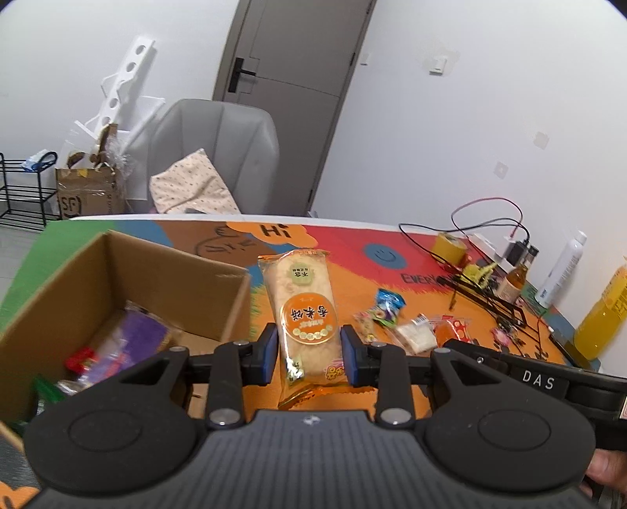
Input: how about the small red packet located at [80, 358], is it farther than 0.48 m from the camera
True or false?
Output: false
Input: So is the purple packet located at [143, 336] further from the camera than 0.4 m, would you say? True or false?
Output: false
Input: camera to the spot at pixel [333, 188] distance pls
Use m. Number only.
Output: 1.999
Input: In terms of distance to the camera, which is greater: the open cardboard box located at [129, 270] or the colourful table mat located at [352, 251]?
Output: colourful table mat
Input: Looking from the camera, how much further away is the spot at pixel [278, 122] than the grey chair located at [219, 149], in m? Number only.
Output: 0.833
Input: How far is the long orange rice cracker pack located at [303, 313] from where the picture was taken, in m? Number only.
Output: 0.151
